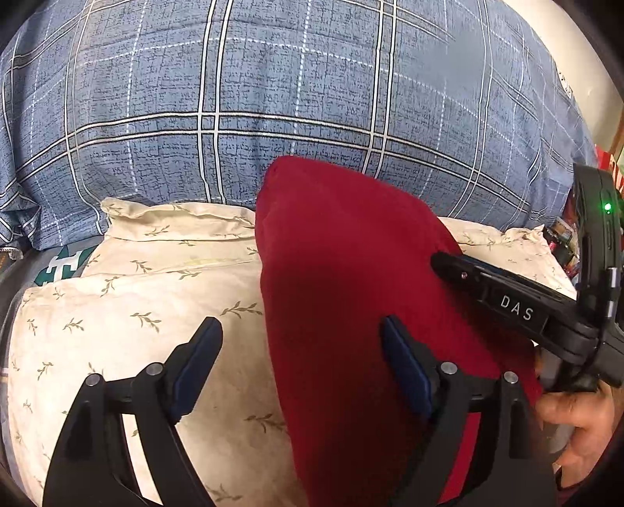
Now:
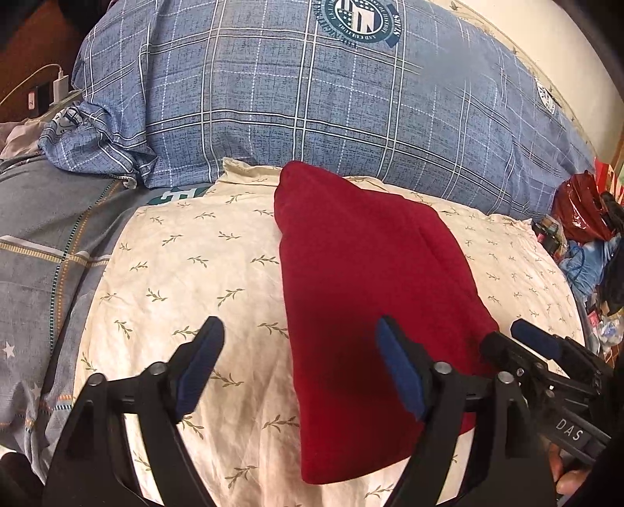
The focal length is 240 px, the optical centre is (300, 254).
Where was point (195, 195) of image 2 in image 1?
[79, 265]
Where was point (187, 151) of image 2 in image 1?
[64, 196]
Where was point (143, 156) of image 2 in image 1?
[22, 213]
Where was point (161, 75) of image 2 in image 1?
[30, 93]
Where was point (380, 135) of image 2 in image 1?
[360, 129]
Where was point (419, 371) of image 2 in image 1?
on the gripper
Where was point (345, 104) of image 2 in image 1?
[292, 76]
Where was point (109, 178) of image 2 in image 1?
out of view
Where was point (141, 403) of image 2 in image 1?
on the gripper
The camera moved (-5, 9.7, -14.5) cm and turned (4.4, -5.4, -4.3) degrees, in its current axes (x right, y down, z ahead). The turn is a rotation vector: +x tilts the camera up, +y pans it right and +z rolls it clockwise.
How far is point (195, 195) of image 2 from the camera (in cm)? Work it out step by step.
In image 1: (79, 265)
Lens distortion: too large to triangulate
Depth ≈ 32.5 cm
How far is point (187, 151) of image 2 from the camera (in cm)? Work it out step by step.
In image 1: (64, 196)
Lens distortion: too large to triangulate
Depth ≈ 32.6 cm
